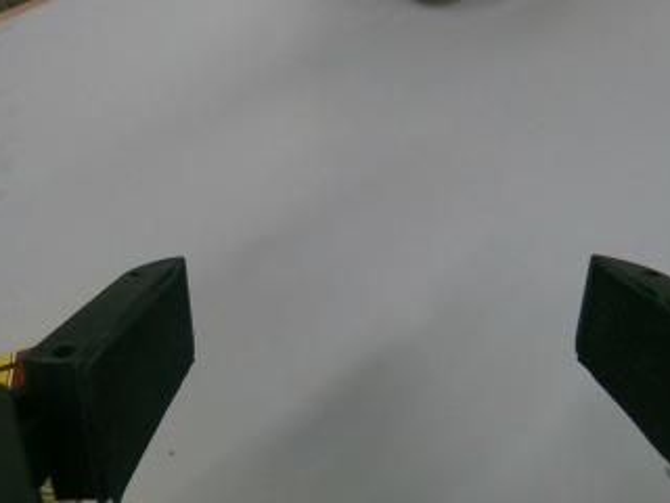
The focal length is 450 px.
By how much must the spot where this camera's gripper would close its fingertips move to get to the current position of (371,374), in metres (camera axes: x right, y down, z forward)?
(0.002, 0.034, 0.037)

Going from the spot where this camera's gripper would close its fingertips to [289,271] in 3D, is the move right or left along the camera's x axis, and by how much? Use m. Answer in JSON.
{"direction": "left", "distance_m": 0.028}

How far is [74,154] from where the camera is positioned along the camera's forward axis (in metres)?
0.230

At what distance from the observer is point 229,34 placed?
0.273 metres

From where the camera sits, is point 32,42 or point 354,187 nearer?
point 354,187

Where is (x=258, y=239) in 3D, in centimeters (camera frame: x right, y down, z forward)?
(-3.1, -0.5, 18.5)

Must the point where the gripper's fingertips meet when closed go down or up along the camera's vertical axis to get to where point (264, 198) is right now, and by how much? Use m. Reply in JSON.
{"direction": "up", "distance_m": 0.030}

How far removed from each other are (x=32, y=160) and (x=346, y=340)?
192 millimetres

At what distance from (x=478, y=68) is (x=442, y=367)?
157mm

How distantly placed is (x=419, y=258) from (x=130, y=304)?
116 mm

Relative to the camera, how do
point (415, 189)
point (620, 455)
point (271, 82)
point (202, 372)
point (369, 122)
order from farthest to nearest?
point (271, 82) > point (369, 122) > point (415, 189) > point (202, 372) > point (620, 455)

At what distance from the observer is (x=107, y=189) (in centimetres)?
21.3

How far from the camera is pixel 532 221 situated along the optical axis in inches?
6.86

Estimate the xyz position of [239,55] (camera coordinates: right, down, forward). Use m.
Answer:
(-0.055, -0.113, 0.260)

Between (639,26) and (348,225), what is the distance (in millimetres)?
190

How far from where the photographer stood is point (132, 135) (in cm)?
23.2

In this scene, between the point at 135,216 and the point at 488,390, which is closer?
the point at 488,390

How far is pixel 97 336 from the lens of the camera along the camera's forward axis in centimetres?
6.6

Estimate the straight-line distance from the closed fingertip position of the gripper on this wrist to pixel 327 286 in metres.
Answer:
0.059

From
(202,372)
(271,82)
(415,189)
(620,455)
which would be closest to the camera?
(620,455)

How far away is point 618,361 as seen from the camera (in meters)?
0.086

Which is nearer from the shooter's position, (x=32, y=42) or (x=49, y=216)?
(x=49, y=216)

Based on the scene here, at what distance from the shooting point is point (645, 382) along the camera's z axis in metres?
0.079

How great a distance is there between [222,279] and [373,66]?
0.462ft

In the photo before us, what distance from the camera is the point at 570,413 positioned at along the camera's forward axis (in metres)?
0.135

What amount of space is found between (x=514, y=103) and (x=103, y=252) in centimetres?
19.5

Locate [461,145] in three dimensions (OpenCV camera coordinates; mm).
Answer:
(56, -47, 200)
